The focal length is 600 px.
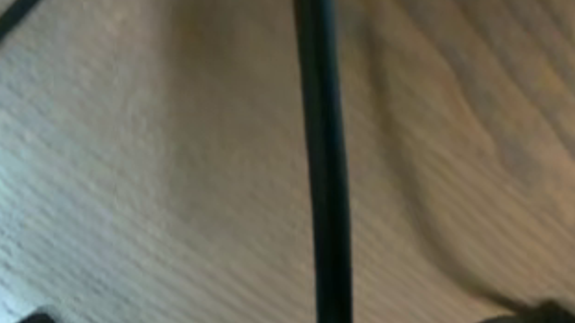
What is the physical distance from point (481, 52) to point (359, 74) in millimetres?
43

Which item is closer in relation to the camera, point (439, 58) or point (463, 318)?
point (439, 58)

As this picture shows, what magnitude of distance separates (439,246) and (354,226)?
0.033m

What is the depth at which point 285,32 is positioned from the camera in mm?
180

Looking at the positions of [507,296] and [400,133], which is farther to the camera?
[507,296]

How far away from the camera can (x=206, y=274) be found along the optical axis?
0.190 meters

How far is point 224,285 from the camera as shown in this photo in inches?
7.56

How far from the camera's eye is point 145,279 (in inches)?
7.30

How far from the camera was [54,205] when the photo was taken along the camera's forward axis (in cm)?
17.5

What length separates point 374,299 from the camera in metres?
0.206

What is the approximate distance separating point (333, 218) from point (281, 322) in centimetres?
3.8

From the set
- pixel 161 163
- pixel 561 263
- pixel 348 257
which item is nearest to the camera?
pixel 161 163

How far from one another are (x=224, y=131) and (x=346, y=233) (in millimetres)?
53

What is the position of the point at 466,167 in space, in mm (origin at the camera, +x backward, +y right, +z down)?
(-204, 61, 2)

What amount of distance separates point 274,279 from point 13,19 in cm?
10.9

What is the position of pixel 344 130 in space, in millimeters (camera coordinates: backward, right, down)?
(-191, 18, -10)

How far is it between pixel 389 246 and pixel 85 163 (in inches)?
3.96

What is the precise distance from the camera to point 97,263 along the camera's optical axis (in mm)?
181

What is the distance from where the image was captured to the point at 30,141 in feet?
0.556

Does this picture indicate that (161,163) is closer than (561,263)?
Yes

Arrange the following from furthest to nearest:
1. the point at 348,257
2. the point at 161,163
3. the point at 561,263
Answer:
the point at 561,263, the point at 348,257, the point at 161,163

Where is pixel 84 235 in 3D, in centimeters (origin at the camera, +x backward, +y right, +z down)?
(-17.8, -6.0, 2.2)

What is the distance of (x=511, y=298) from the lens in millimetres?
219
